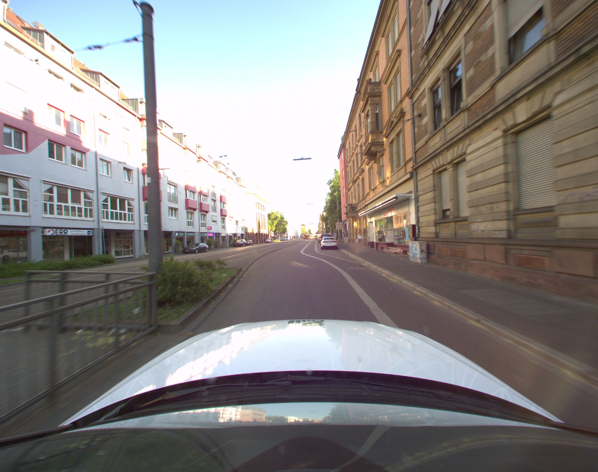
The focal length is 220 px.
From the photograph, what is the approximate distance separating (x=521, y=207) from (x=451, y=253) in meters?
3.03

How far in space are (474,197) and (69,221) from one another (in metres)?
26.4

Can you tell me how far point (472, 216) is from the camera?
7.48m

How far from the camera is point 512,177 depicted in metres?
6.17

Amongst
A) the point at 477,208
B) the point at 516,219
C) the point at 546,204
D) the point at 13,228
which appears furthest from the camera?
the point at 13,228

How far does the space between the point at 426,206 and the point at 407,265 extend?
9.97ft

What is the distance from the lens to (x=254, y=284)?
7332 mm

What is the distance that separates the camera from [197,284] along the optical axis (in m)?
5.10

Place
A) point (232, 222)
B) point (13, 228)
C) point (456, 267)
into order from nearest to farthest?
point (456, 267), point (13, 228), point (232, 222)

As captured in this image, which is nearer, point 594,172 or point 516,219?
point 594,172

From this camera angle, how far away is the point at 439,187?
984 cm

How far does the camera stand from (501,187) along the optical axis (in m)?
6.33

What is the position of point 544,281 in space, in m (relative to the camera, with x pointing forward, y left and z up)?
(5.05, -5.44, -1.04)

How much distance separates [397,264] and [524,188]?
5.57m

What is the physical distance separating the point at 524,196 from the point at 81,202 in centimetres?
2780

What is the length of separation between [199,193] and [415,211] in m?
35.4

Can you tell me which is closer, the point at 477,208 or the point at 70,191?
the point at 477,208

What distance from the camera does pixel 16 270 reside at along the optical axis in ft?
42.8

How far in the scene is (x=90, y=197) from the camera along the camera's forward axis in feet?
64.3

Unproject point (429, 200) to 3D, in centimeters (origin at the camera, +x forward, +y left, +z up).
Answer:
(1027, -577, 156)

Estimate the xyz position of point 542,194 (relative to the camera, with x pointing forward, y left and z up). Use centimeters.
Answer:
(545, -584, 96)

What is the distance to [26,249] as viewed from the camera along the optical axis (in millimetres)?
18334

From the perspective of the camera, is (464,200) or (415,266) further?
(415,266)
